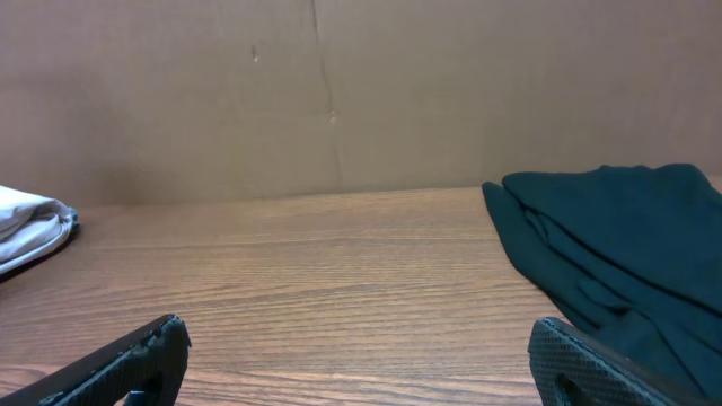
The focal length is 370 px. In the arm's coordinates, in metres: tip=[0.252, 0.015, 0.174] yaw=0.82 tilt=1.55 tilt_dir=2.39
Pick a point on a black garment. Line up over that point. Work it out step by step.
Black garment: pixel (610, 230)
Going straight down, the gripper lands: below the picture
Offset right in the picture ≈ 0.273 m
Offset up in the picture ≈ 0.292 m
Picture right, in the arm's axes = (cos(yaw), sin(yaw)) = (cos(0.82), sin(0.82)) = (0.682, 0.731)
Picture up, in the arm's axes = (-sin(yaw), cos(yaw)) = (-0.731, 0.682)
Move = offset right * picture right + offset up * picture up = 0.273 * (0.682, 0.731) + 0.292 * (-0.731, 0.682) = (-0.027, 0.399) m
New position = tip + move = (0.252, 0.015) + (-0.027, 0.399) = (0.225, 0.414) m
Length of the move = sqrt((-0.027)^2 + 0.399^2) = 0.400 m
Lined up to begin with (within 0.02 m)? 0.400 >= 0.02, so no
